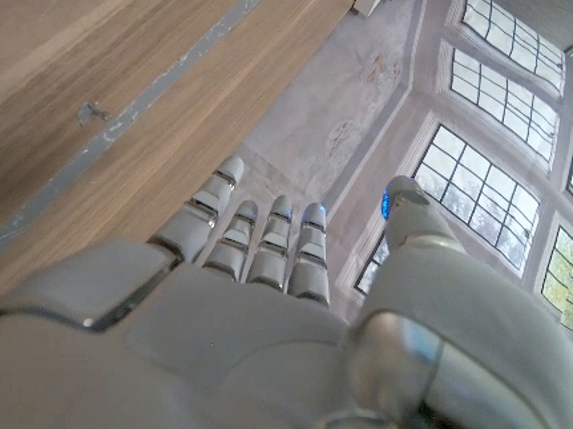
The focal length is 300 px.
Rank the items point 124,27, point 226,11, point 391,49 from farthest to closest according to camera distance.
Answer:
point 391,49 > point 226,11 > point 124,27

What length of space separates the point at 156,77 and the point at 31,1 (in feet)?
0.333

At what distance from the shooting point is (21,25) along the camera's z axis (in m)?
0.130

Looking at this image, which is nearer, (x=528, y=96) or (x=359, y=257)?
(x=359, y=257)

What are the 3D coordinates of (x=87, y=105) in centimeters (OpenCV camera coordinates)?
(-12.6, -6.3, 18.5)

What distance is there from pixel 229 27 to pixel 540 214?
26.96 inches

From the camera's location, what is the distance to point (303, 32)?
0.485 metres

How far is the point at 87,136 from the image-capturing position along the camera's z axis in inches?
7.86

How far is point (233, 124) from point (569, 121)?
805 millimetres

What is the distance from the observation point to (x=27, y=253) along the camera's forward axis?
0.693 feet

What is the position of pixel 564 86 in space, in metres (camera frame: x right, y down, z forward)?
(0.695, -0.295, 0.750)

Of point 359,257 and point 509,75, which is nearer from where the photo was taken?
point 359,257

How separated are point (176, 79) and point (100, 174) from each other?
96 mm

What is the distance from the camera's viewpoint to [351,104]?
0.591 m

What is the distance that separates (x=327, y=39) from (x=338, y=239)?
415mm

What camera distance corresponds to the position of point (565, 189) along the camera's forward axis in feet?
2.134

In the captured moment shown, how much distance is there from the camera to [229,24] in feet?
0.908

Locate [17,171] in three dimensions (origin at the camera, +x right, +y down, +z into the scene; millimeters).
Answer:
(-155, -23, 168)

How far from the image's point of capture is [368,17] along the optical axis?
684mm

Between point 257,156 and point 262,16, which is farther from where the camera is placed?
point 257,156

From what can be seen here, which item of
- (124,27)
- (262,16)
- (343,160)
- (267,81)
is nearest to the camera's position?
(124,27)

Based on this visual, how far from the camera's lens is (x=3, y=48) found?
0.128 metres

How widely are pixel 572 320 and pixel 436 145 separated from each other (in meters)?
0.423
